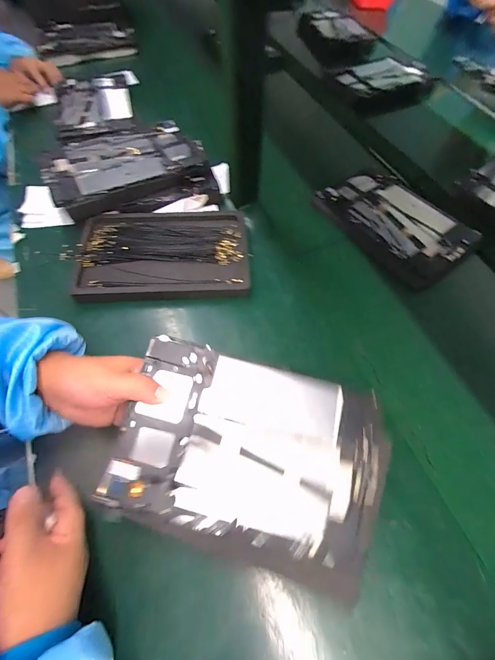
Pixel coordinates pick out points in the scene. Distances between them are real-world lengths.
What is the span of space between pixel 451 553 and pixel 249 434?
23.0 cm

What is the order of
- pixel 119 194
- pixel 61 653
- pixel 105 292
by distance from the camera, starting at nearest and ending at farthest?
pixel 61 653 → pixel 105 292 → pixel 119 194

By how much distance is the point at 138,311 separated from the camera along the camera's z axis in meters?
0.440

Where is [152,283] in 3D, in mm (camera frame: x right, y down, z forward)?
(-135, -66, 437)

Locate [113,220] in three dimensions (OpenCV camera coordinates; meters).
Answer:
(-0.212, -0.174, 0.487)

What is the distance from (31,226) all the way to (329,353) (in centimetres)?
51.8

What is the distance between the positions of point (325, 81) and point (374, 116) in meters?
0.177

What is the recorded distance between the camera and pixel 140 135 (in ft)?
1.777

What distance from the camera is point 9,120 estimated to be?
629 millimetres

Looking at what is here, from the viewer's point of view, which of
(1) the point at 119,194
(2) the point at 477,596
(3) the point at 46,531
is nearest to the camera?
(3) the point at 46,531

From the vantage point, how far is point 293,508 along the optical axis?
276 mm

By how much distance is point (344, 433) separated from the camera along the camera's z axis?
0.305m

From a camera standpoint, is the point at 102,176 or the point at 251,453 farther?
the point at 102,176

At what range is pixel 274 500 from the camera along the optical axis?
27.5 cm

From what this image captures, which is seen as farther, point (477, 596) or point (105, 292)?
point (105, 292)

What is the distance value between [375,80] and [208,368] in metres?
0.842

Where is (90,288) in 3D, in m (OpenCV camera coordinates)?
(-0.212, -0.056, 0.414)

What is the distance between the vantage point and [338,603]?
10.65 inches

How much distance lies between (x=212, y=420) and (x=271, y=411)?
0.057m

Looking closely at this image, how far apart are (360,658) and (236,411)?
0.752ft

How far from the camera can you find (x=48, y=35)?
0.805 metres

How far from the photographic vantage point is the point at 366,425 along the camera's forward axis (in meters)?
0.311

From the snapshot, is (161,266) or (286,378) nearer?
(286,378)
